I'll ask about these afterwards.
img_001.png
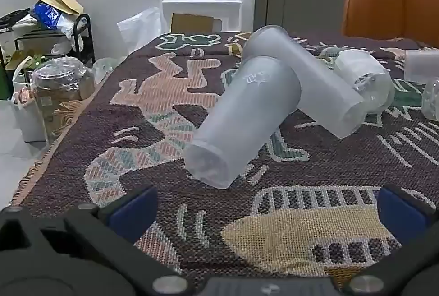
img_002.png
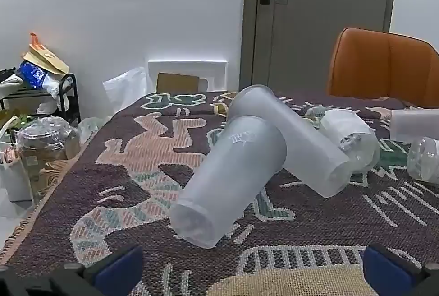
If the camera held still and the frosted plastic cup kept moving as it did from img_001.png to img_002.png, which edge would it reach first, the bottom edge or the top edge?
The bottom edge

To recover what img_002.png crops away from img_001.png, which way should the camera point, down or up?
Down

